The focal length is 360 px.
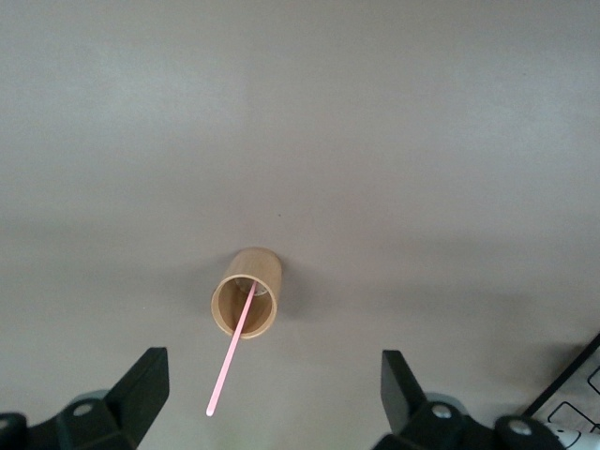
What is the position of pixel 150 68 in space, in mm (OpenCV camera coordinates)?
(-210, -218, 498)

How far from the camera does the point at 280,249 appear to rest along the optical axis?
0.550m

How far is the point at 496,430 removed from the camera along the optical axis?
0.098 meters

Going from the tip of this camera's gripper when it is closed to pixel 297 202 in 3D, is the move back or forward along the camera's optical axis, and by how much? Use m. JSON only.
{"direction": "forward", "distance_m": 0.371}

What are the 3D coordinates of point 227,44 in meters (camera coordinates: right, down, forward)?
(-0.102, -0.248, 0.490)

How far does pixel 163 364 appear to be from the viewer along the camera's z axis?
0.146 m

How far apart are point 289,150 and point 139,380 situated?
1.407 feet

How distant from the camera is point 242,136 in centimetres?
51.6

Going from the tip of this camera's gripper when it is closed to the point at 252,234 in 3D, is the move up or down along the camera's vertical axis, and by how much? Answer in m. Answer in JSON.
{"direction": "up", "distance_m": 0.047}

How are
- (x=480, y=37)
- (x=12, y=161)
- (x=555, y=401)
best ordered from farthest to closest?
(x=555, y=401), (x=12, y=161), (x=480, y=37)

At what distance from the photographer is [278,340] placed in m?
0.582

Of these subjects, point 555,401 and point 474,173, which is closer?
point 474,173

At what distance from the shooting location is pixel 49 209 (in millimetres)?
544

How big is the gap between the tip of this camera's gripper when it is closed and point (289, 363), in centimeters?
45.7

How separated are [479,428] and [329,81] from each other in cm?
47.1

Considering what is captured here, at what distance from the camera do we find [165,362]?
15.3 cm

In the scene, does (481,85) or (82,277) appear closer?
(481,85)

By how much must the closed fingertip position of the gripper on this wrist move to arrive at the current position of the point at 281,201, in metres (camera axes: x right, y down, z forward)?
(-0.019, -0.097, 0.370)

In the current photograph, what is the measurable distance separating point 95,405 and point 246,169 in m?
0.440

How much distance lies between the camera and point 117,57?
496 millimetres

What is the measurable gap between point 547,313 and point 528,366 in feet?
0.309

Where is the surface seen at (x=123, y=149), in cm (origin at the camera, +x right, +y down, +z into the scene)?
(-25.9, -11.2, 52.2)

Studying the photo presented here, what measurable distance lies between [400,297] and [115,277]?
44.6 cm

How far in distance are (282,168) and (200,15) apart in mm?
231

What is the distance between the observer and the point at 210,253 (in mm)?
554

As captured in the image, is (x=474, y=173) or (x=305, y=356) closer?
(x=474, y=173)

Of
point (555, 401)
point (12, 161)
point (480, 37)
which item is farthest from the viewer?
point (555, 401)
